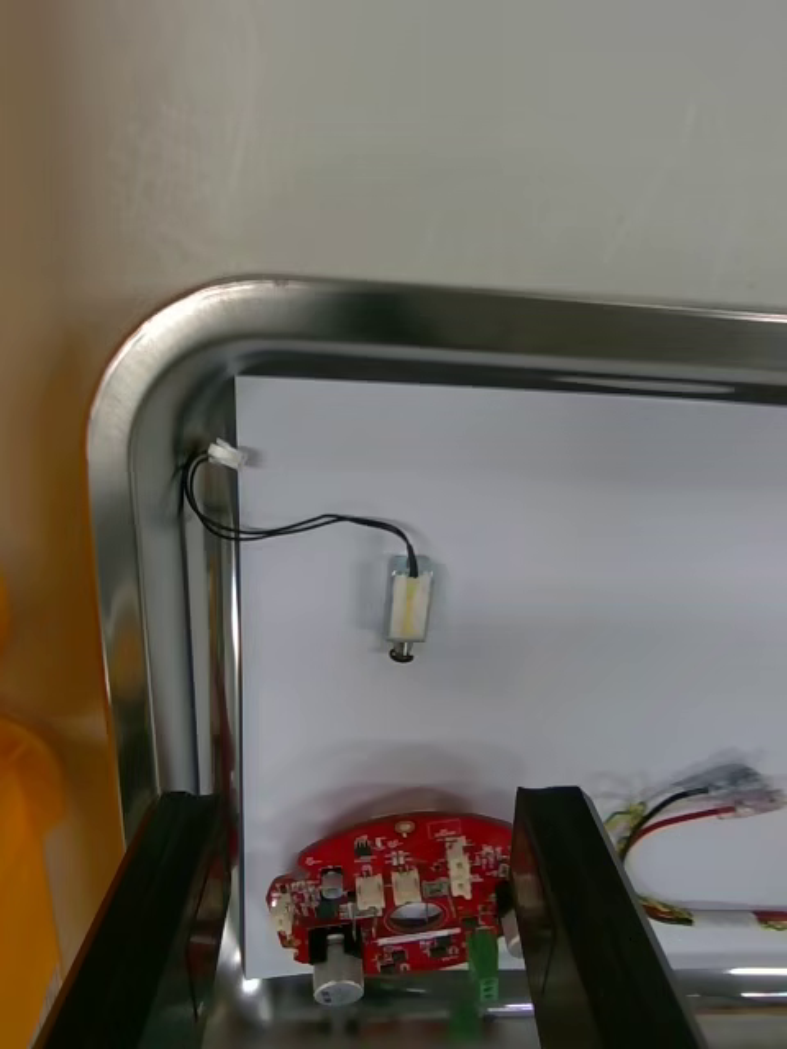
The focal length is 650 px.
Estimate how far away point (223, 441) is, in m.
0.156
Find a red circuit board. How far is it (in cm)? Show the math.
Location: (373, 872)
Opposite edges: (268, 894), (494, 894)
Span in pixels = 494 − 268 = 226 px
Actual span ≈ 7.2 cm
Distance from the camera = focal length × actual span ÷ span in pixels = 650 × 7.2 ÷ 226 = 20.7 cm
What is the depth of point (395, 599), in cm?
16.7
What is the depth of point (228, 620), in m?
0.175
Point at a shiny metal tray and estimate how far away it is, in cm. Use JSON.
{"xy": [168, 607], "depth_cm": 15.3}
